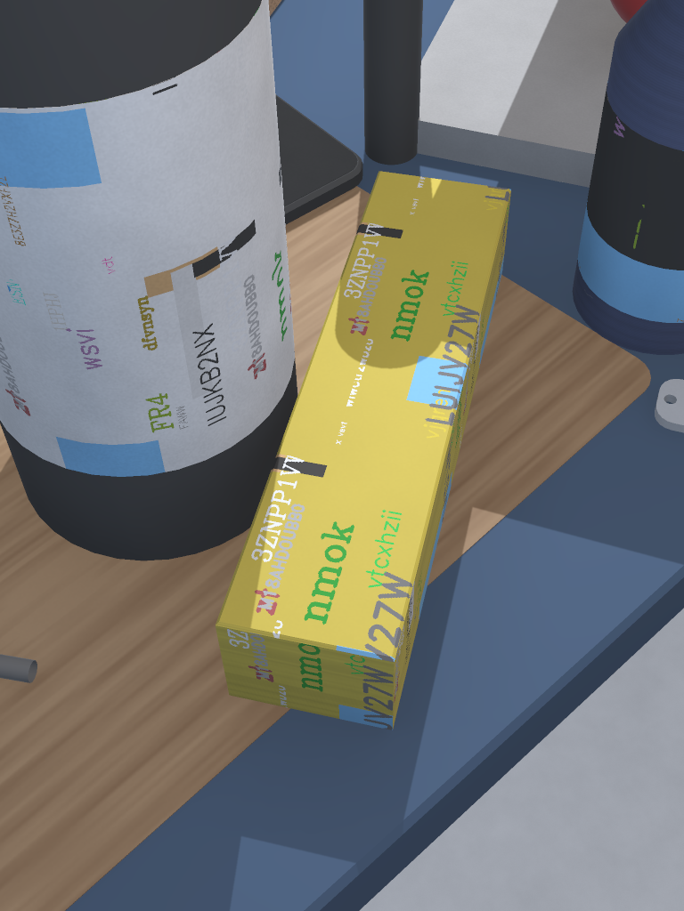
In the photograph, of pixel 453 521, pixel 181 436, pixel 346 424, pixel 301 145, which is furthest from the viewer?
pixel 301 145

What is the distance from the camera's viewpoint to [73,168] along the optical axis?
0.244 m

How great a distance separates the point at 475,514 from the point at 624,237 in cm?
9.8

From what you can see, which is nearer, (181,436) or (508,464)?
(181,436)

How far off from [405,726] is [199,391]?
103 mm

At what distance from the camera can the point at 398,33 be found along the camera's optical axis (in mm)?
423

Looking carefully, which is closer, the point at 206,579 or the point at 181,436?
the point at 181,436

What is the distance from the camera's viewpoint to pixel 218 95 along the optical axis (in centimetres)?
24.9

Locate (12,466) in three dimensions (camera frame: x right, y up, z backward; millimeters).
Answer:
(-103, -3, -376)

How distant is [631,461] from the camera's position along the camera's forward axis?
372 mm

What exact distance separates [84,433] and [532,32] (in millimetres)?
289

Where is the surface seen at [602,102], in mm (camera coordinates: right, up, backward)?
(100, 136, -464)

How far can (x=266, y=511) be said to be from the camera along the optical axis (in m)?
0.316

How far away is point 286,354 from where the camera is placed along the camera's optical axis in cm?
33.3

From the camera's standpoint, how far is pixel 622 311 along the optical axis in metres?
0.392

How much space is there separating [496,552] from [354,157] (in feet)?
0.591

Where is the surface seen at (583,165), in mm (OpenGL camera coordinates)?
(90, 108, -449)

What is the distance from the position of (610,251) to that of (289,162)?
137 millimetres

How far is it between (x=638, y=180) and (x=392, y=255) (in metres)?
0.077

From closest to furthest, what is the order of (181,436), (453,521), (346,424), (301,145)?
(181,436)
(346,424)
(453,521)
(301,145)

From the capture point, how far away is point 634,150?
0.349m

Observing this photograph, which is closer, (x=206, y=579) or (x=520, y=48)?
(x=206, y=579)

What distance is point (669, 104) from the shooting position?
0.330 metres
